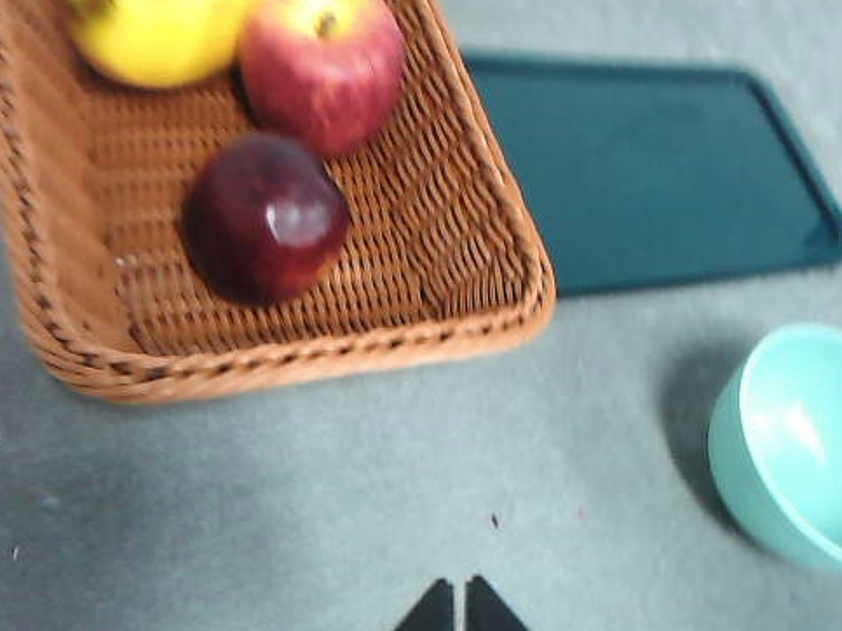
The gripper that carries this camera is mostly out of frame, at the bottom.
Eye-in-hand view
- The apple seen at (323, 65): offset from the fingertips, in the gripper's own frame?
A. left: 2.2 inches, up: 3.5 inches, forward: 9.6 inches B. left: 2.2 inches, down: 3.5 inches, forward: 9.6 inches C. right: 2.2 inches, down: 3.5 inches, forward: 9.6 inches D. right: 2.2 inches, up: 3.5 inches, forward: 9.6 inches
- A. left: 2.2 inches, up: 3.5 inches, forward: 9.6 inches
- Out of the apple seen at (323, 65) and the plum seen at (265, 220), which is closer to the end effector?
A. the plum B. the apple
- A. the plum
